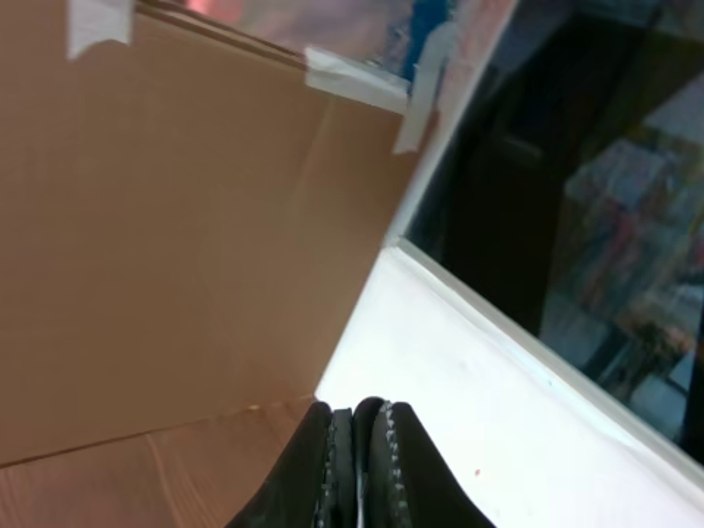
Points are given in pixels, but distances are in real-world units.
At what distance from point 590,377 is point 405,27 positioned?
21.19 inches

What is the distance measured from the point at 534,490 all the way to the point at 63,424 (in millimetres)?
656

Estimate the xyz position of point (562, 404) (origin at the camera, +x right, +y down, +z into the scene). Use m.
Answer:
(0.284, 0.189, 0.633)

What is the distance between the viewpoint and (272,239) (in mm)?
692

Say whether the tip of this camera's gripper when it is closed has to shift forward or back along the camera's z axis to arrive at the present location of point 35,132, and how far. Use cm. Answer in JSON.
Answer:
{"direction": "forward", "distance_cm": 35.4}

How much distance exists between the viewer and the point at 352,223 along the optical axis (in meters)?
0.778

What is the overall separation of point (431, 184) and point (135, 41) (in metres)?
0.522

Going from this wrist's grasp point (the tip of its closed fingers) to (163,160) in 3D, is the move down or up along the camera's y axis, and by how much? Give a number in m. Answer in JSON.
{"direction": "up", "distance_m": 0.149}

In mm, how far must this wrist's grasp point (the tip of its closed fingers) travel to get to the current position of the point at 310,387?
904

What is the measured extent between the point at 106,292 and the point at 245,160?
233mm

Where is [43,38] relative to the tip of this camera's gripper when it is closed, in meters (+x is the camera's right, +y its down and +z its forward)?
(-0.269, -0.229, 0.320)

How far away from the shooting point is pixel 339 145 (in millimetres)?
673

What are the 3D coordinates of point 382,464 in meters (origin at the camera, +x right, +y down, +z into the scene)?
(0.005, 0.032, 0.076)

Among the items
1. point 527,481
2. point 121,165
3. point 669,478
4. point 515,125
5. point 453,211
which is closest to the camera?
point 121,165

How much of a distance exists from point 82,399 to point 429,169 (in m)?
0.629

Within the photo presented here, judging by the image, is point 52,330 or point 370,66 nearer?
point 52,330

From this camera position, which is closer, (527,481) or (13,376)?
(13,376)

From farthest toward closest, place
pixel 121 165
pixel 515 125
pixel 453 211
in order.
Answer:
pixel 453 211 → pixel 515 125 → pixel 121 165

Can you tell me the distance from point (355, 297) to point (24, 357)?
0.512m

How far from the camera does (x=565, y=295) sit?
26.44 inches

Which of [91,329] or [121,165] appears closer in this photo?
[121,165]

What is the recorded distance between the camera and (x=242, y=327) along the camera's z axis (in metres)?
0.756

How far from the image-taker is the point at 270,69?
55.2 centimetres

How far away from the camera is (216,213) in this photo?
612mm

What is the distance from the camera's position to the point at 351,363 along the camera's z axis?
36.25 inches

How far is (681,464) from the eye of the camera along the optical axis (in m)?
0.554

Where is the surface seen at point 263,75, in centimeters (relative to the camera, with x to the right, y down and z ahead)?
(-10.2, -21.7, 55.1)
